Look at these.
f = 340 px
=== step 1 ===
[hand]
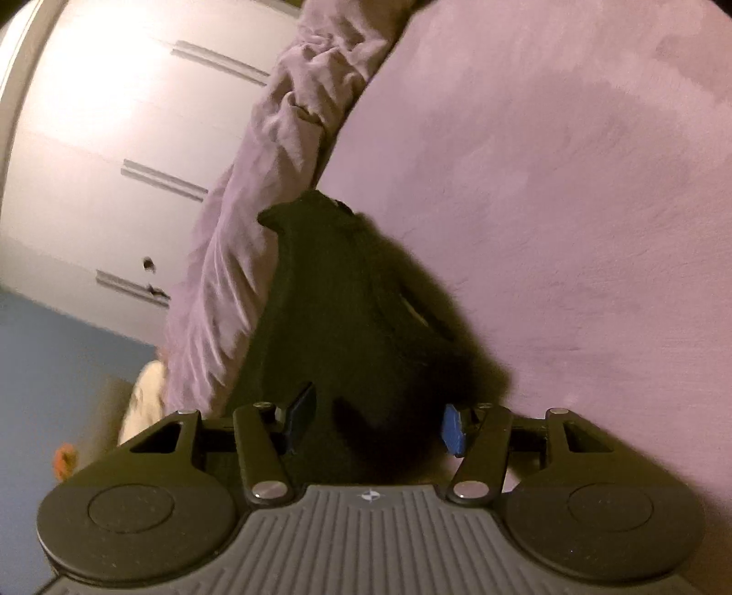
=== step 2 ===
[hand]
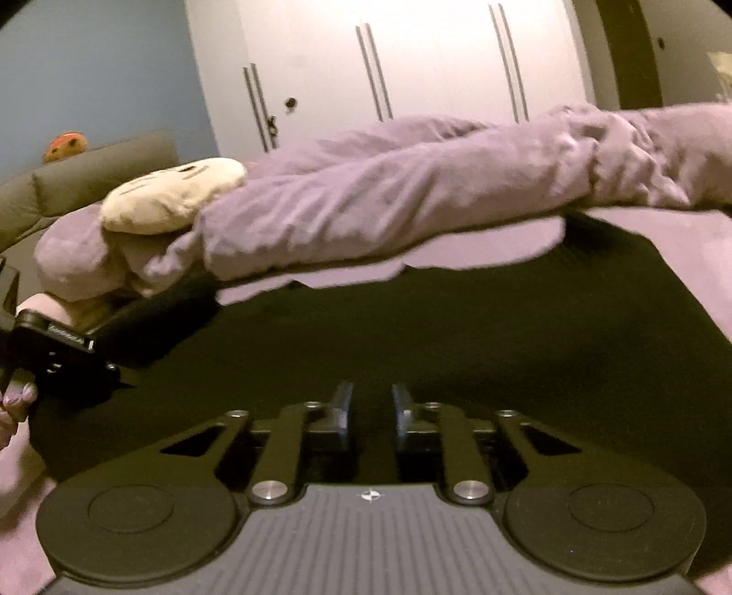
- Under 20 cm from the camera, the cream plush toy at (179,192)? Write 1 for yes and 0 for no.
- 0
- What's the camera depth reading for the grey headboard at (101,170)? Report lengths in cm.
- around 99.6 cm
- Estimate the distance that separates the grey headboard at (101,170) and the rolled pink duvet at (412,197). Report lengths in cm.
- around 136.9 cm
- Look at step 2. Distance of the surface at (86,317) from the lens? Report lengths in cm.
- around 53.3 cm
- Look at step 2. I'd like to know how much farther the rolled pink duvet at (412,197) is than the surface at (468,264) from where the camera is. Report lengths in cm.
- around 7.8 cm
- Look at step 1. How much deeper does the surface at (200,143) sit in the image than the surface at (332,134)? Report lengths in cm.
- around 116.6 cm
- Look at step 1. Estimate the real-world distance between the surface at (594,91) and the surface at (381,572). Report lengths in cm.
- around 18.9 cm
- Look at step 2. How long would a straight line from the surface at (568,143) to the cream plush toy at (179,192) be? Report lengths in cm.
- around 63.1 cm
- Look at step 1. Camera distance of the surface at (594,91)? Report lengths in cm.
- around 11.0 cm
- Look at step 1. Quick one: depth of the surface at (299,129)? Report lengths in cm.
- around 46.8 cm
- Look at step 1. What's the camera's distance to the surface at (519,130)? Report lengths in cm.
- around 15.4 cm
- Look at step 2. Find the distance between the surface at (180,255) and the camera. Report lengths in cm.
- around 50.1 cm
